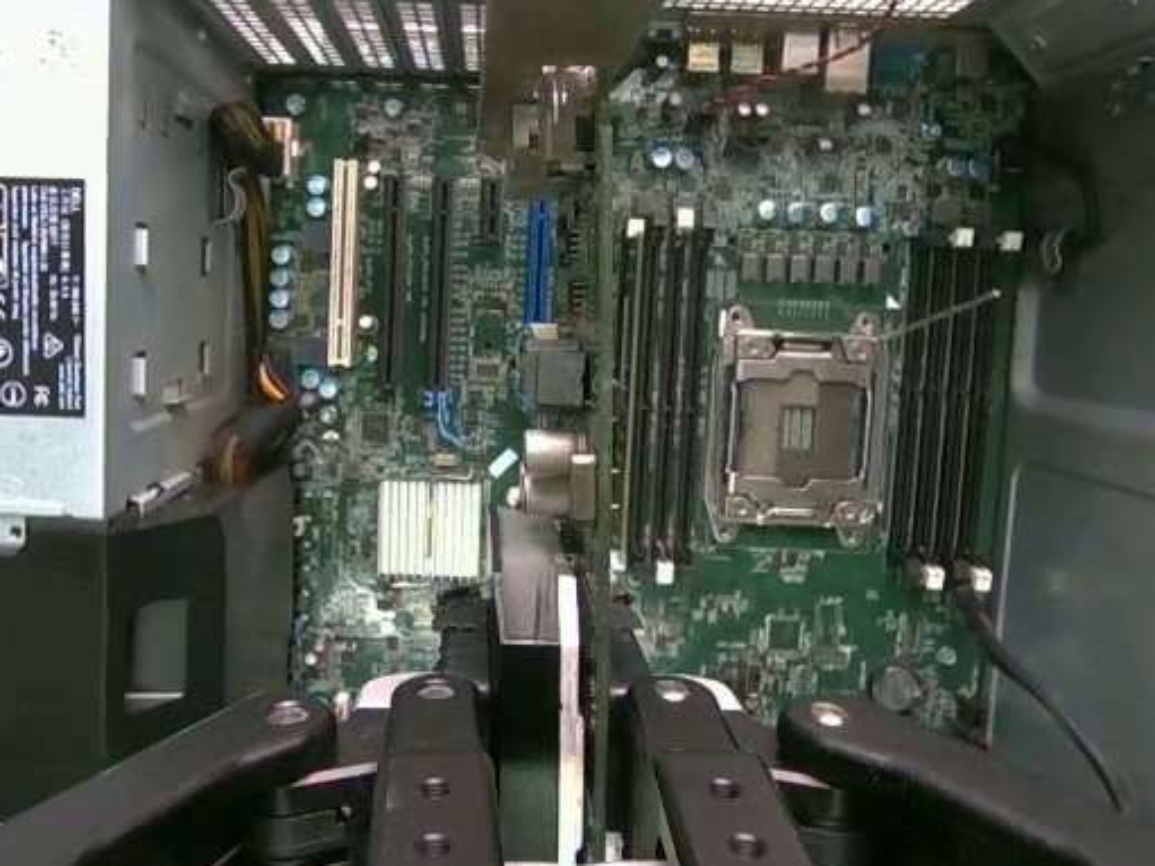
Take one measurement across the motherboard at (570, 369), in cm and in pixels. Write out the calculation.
Physical span ≈ 31.2 cm
Edges: (279, 361), (1005, 383)
Span in pixels = √((1005 − 279)² + (383 − 361)²) = 726 px
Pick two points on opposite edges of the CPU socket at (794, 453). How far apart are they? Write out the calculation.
Physical span ≈ 8.3 cm
Edges: (791, 524), (801, 332)
Span in pixels = √((801 − 791)² + (524 − 332)²) = 192 px
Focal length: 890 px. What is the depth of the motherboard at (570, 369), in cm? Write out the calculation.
Depth = focal length × physical span ÷ span in pixels = 890 × 31.2 ÷ 726 = 38.2 cm
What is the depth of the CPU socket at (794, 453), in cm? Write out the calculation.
Depth = focal length × physical span ÷ span in pixels = 890 × 8.3 ÷ 192 = 38.5 cm
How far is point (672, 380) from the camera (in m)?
0.382
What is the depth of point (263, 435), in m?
0.324
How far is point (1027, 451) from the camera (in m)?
0.372
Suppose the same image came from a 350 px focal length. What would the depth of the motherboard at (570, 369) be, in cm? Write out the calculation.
Depth = focal length × physical span ÷ span in pixels = 350 × 31.2 ÷ 726 = 15.0 cm
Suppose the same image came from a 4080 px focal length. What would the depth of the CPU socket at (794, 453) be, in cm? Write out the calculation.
Depth = focal length × physical span ÷ span in pixels = 4080 × 8.3 ÷ 192 = 176.4 cm
